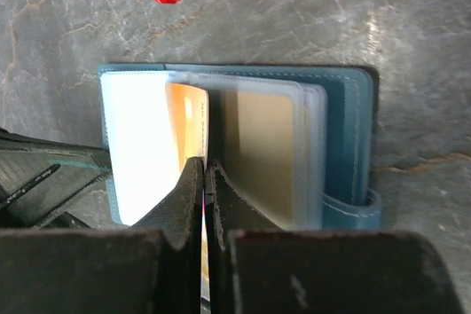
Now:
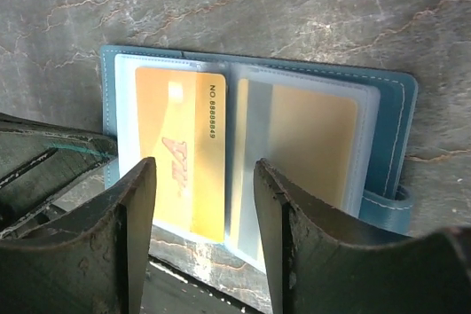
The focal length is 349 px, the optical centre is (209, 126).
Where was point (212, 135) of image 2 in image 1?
moved
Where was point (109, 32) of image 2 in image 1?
[107, 52]
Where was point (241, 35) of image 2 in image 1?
[215, 46]
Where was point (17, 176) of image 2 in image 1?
[24, 191]
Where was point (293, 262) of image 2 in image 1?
on the gripper
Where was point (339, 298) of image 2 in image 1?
on the gripper
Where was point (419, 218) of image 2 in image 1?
hidden
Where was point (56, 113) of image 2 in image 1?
[72, 131]
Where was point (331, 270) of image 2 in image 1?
on the gripper
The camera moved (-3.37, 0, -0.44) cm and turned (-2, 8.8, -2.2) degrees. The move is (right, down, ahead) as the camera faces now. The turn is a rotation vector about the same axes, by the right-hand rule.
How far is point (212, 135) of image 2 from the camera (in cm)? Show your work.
In image 1: it moved, so can't triangulate
Depth by eye ≈ 16.1 cm
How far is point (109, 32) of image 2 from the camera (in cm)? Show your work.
In image 1: (107, 52)
Lens distortion: small
With the camera's turn undone = (107, 52) rotated by (2, -8.8, 2.2) degrees = (48, 29)
Parallax in x = 48 - 109 = -61 px
Pixels from centre = 48 - 209 = -161 px
Depth = (focal length · move right - pixels from centre · move ahead) / parallax = (349 · (-3.37) - (-161) · (-0.44)) / (-61) = (-1176.13 - 70.84) / (-61) = -1246.97 / (-61) = 20.4 cm
